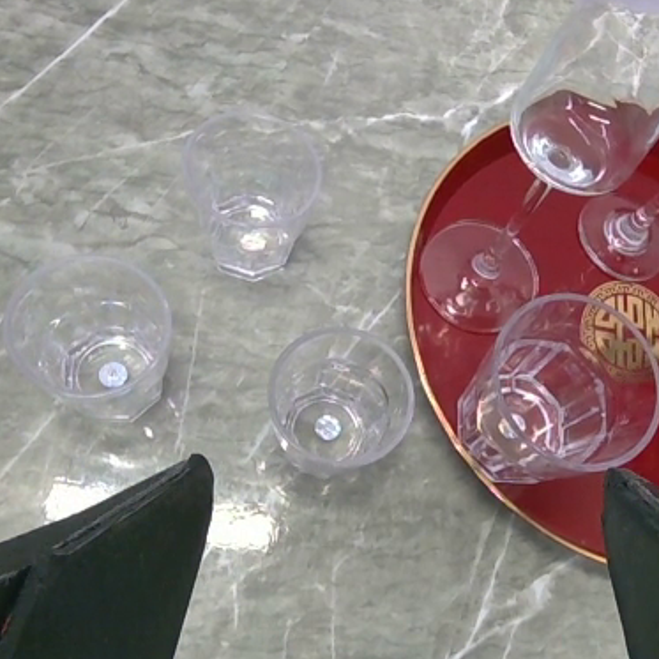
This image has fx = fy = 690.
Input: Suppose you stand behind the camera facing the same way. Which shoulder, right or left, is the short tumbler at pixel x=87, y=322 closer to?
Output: left
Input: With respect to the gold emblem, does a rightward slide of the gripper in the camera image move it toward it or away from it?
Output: toward it
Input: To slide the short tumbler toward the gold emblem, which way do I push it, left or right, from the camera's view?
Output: right
